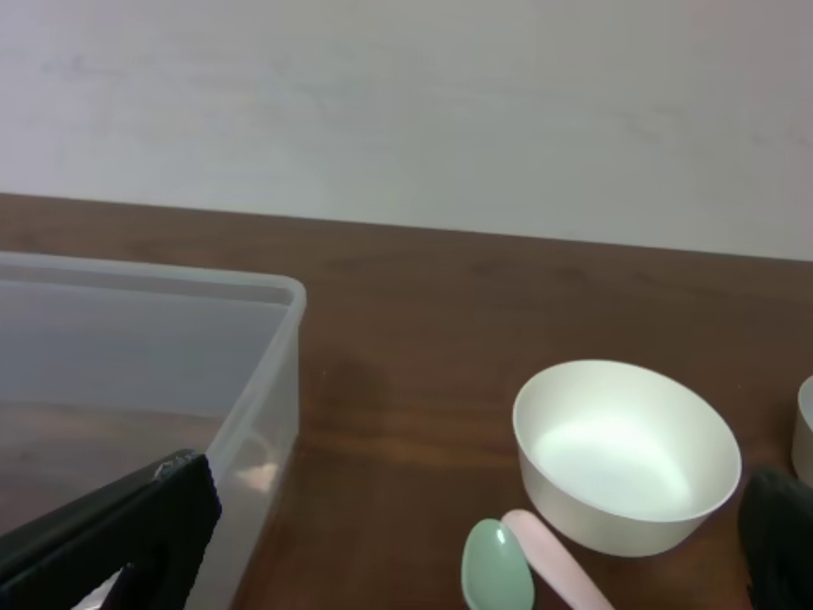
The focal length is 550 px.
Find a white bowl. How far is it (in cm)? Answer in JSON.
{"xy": [630, 458], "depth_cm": 33.9}
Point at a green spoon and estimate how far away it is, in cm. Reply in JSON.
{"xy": [498, 583], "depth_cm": 25.7}
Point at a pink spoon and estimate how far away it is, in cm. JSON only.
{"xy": [551, 560], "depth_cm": 27.0}
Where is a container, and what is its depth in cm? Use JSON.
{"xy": [110, 363], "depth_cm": 32.6}
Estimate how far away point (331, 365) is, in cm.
39.7
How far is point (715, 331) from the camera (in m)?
0.476
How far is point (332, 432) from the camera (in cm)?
34.0
